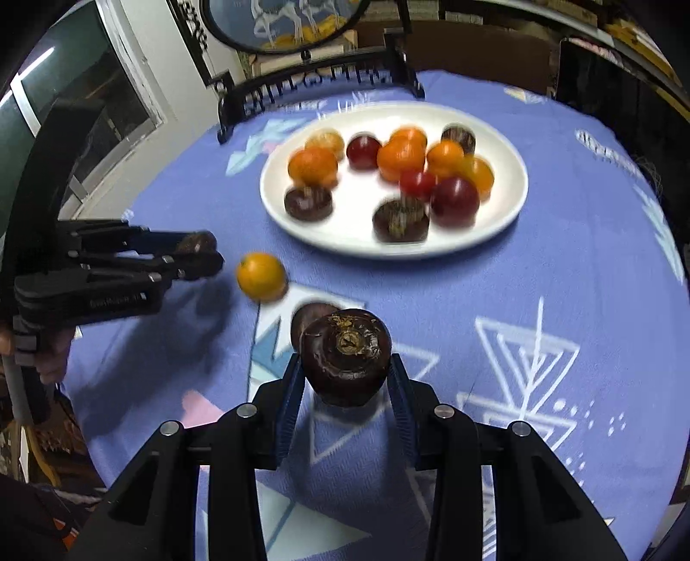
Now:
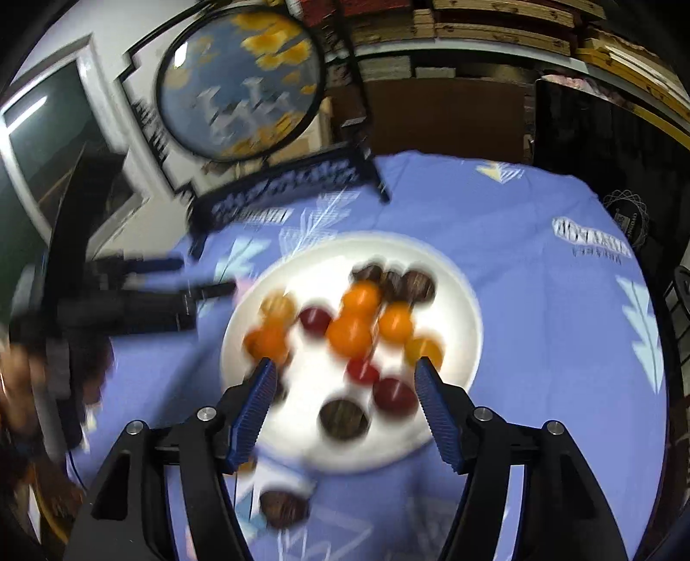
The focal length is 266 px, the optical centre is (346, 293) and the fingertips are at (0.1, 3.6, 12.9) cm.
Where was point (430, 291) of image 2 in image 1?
[471, 143]
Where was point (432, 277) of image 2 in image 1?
[473, 134]
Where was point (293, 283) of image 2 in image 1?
[336, 129]
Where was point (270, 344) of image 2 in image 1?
[320, 158]
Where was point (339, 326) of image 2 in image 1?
[391, 149]
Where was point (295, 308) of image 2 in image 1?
[341, 144]
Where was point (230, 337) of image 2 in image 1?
[270, 170]
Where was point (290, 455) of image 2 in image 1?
[340, 248]
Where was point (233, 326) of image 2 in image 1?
[273, 163]
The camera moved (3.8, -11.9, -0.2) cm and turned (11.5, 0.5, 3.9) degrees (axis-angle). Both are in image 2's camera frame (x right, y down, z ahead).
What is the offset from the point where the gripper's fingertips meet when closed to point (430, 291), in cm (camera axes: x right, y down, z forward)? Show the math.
Match in image 1: (471, 143)
Lens distortion: too large to triangulate
Depth by eye ≈ 25.9 cm
Right of the camera ≈ 8.5 cm
Down from the camera ≈ -0.2 cm
From the fingertips = (right, down, depth) − fingertips = (8.5, -0.2, 25.9) − (0.1, 3.6, 12.9) = (8.4, -3.8, 13.0) cm
Is that point where the fingertips would close? no
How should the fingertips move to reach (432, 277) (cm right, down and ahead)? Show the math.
Match in image 1: (473, 134)
Lens distortion: too large to triangulate
Depth by eye ≈ 26.5 cm
Right of the camera ≈ 8.9 cm
Down from the camera ≈ -1.7 cm
From the fingertips = (right, down, depth) − fingertips = (8.9, -1.7, 26.5) − (0.1, 3.6, 12.9) = (8.8, -5.3, 13.6) cm
Is that point where the fingertips would close? no
